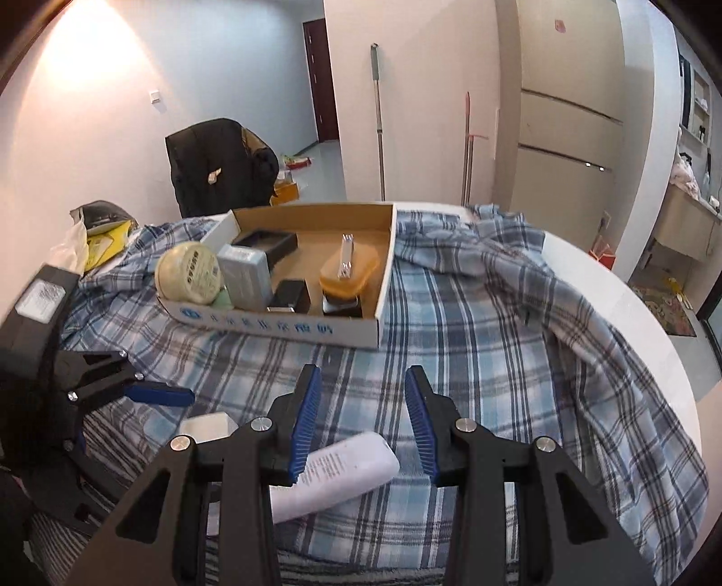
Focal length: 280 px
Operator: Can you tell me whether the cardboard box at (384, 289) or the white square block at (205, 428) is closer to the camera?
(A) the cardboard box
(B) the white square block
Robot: (B)
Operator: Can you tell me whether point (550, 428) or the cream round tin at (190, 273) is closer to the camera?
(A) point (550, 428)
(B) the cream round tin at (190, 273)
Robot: (A)
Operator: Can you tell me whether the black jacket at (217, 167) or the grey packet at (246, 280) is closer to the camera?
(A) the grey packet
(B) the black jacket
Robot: (A)
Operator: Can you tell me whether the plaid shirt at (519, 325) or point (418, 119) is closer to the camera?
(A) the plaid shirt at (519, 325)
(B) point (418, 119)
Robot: (A)
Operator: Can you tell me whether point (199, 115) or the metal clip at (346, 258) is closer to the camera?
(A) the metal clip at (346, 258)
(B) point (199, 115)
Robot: (A)
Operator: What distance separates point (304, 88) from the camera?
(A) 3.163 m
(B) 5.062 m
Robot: (A)
